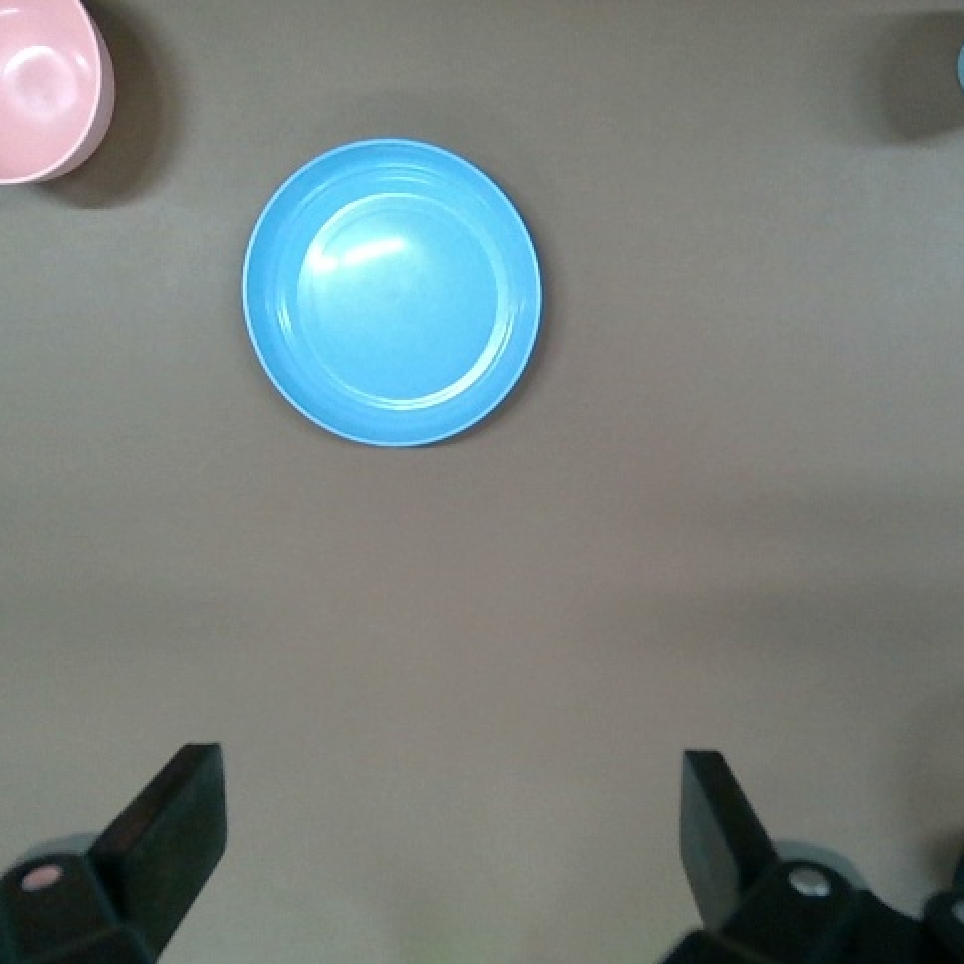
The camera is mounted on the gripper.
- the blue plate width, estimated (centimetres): 20
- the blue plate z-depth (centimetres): 53
